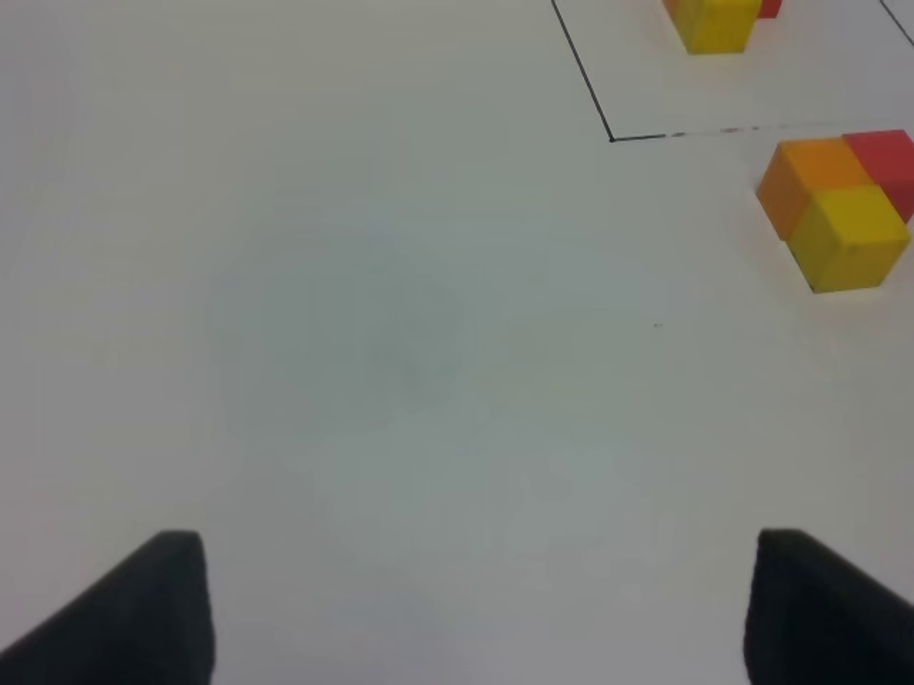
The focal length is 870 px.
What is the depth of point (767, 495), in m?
0.393
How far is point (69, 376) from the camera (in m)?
0.418
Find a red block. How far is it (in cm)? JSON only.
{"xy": [883, 153], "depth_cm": 47.5}
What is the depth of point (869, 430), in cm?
41.5
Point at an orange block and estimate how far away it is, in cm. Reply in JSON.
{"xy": [804, 167], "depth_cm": 46.8}
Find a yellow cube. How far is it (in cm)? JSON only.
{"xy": [849, 239], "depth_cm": 43.7}
